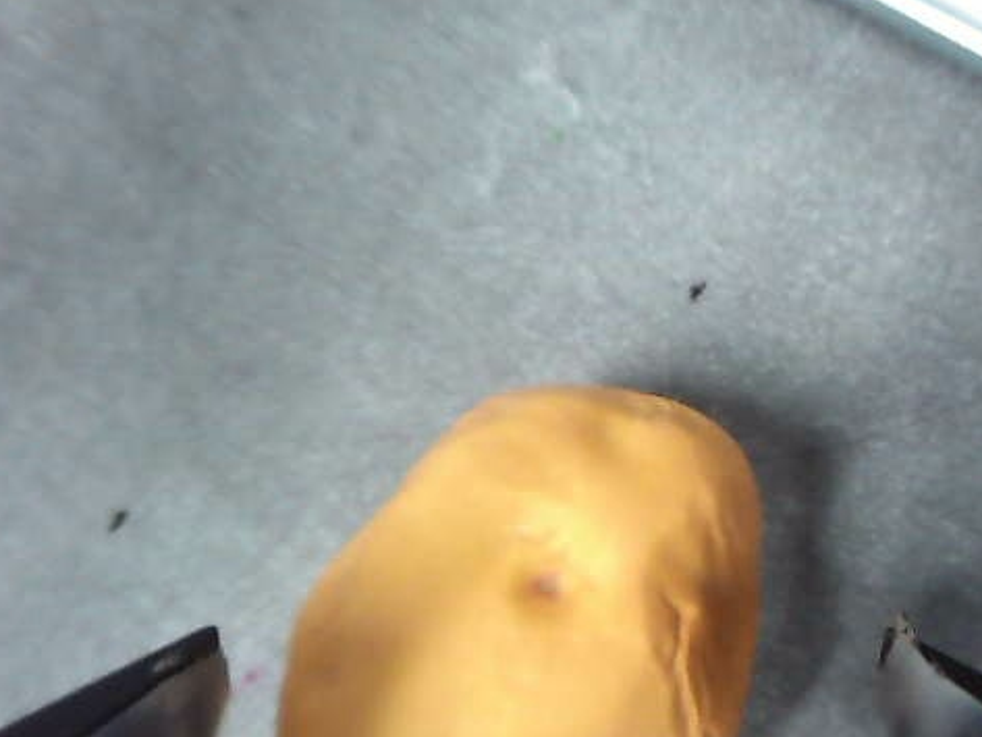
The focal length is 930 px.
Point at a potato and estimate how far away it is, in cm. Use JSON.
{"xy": [513, 694], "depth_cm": 11.1}
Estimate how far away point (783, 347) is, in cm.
17.1
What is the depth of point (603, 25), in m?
0.19
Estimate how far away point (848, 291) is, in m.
0.17
